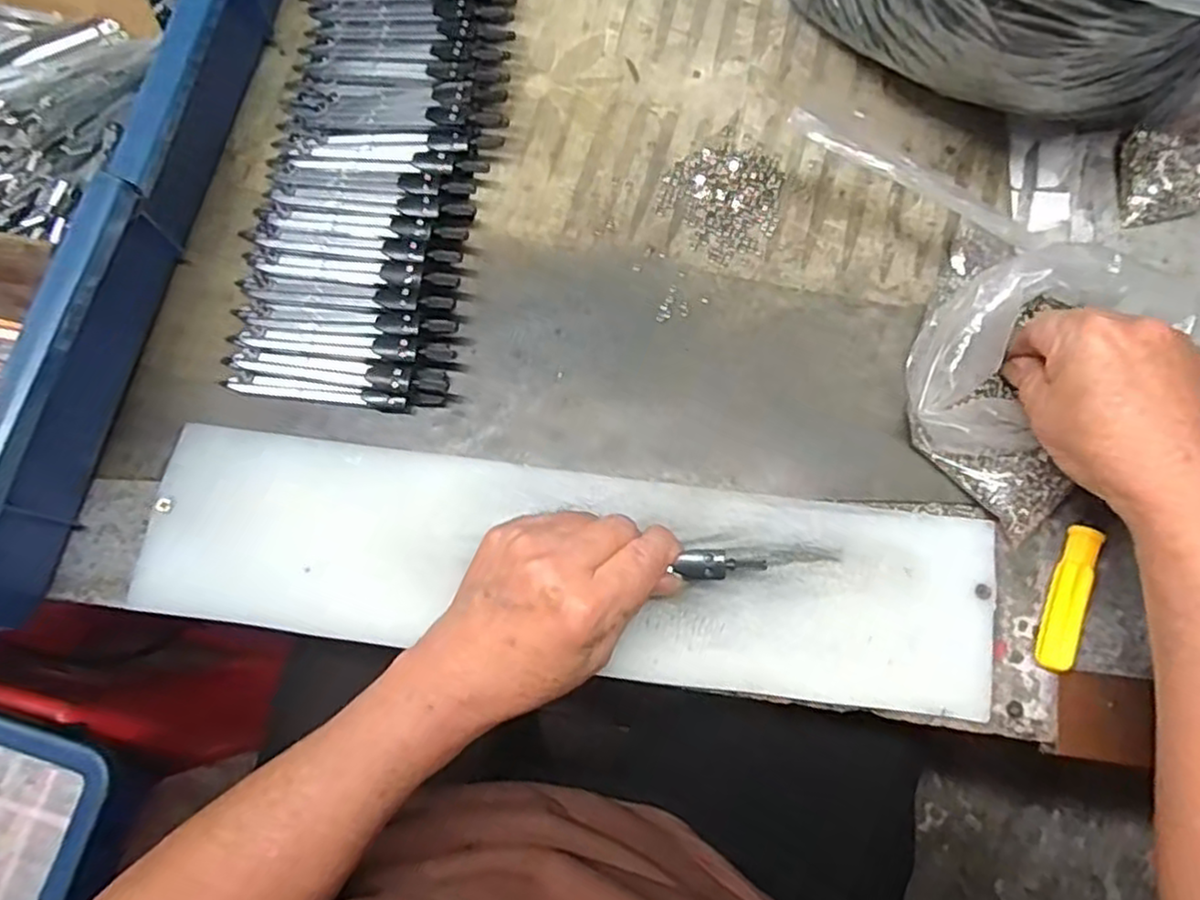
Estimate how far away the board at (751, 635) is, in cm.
34.9
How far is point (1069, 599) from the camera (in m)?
0.339
